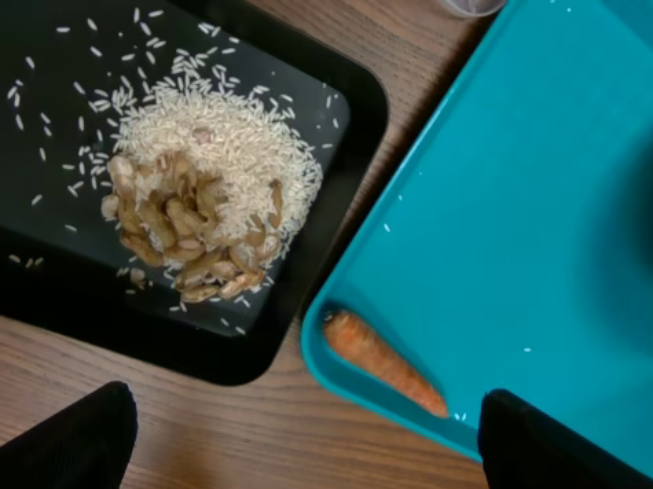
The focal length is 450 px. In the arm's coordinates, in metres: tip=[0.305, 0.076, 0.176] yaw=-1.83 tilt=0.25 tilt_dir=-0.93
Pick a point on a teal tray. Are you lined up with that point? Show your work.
Teal tray: pixel (495, 272)
Going straight down, the gripper lands at: (261, 232)
Offset right in the image ≈ 0.156 m
Offset up in the image ≈ -0.034 m
Image right, in the arm's axes = (cos(yaw), sin(yaw)) = (cos(-1.83), sin(-1.83)) = (-0.256, -0.967)
Image up, in the arm's axes = (-sin(yaw), cos(yaw)) = (0.967, -0.256)
Move = offset right × image right + offset up × image up = 0.156 × (-0.256, -0.967) + (-0.034) × (0.967, -0.256) = (-0.073, -0.142) m
New position = tip + move = (0.305, 0.076) + (-0.073, -0.142) = (0.232, -0.066) m
Distance to move = √((-0.073)² + (-0.142)²) = 0.160 m
Lined up (within 0.02 m)? 0.160 ≥ 0.02, so no
